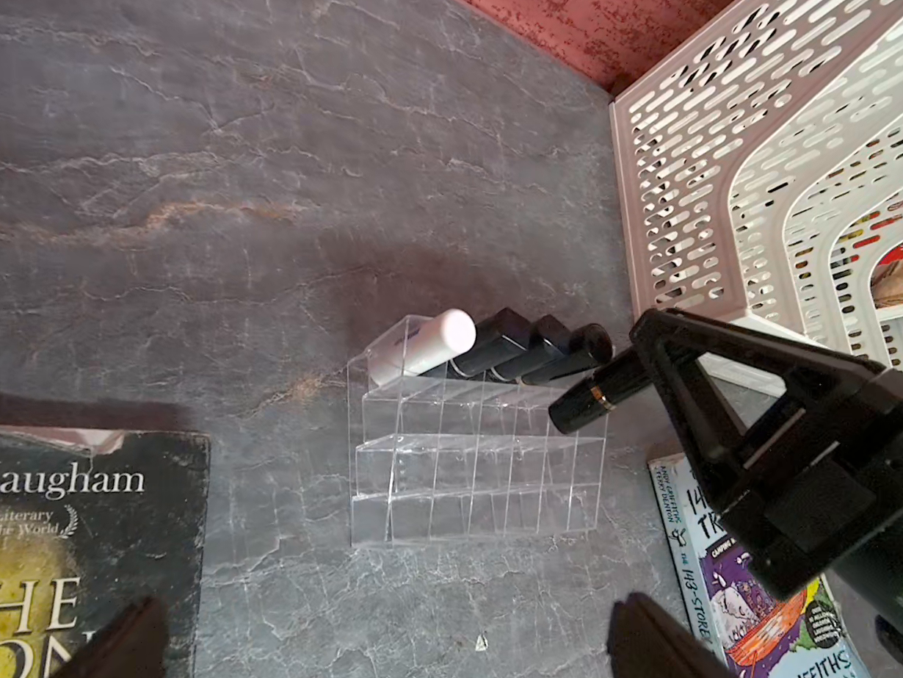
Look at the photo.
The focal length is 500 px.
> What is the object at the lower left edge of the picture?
It is a book with a dark cover.
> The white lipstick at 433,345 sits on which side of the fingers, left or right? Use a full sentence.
To grasp the white lipstick at 433,345, the jaws have to slide right.
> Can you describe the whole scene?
A clear tiered organiser holding one white tube and several black ones sits on a grey, marble-patterned surface, while a black gripper holds another black tube beside it. There is a book on either side, and a pale perforated plastic basket stands at the upper right.
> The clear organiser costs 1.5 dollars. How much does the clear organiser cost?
1.5 dollars
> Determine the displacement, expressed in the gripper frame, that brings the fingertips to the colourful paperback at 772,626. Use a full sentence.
Relative to the gripper's fingertips, the colourful paperback at 772,626 is positioned 28.7 cm right, 25.7 cm down and 17.6 cm forward.
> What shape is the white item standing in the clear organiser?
It is a cylinder with a rounded end.
